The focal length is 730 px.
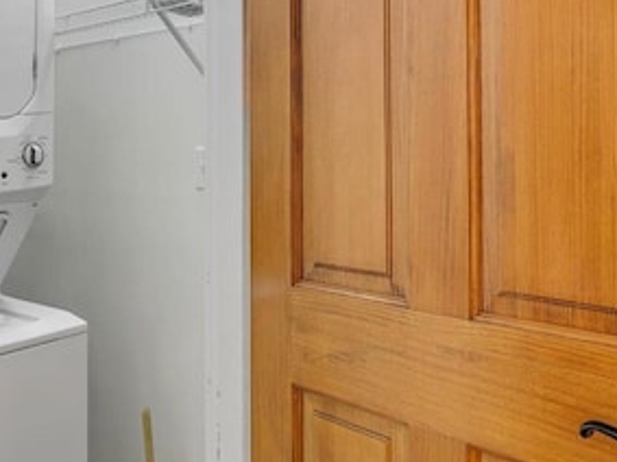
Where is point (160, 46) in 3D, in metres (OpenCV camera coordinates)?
(-0.44, -0.54, 2.07)

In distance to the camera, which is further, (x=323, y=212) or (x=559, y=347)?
(x=323, y=212)

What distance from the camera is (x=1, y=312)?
6.20 feet

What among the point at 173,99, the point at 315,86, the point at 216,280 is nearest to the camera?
the point at 315,86

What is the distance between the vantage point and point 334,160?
46.6 inches

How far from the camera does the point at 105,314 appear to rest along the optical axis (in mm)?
2306

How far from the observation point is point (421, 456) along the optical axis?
1.10 meters

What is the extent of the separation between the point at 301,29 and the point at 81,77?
1334mm

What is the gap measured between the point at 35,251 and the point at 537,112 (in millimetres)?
2021

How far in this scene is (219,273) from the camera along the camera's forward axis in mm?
1408

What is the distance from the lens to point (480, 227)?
3.33 ft

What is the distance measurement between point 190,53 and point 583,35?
1.20 metres

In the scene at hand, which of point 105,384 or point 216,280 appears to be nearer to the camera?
point 216,280

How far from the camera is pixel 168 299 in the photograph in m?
2.14

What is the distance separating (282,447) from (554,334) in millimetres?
555

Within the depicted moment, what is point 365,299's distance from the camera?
1158 mm

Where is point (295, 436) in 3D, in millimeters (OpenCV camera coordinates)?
(-27, 351, 1285)

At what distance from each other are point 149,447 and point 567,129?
1552mm

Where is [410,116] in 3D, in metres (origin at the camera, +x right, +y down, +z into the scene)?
(0.15, -0.17, 1.06)

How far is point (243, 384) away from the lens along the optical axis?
140 centimetres

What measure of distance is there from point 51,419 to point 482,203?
1.23 m

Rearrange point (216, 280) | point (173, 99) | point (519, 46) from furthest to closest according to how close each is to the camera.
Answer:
point (173, 99)
point (216, 280)
point (519, 46)

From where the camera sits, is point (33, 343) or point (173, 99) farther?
point (173, 99)
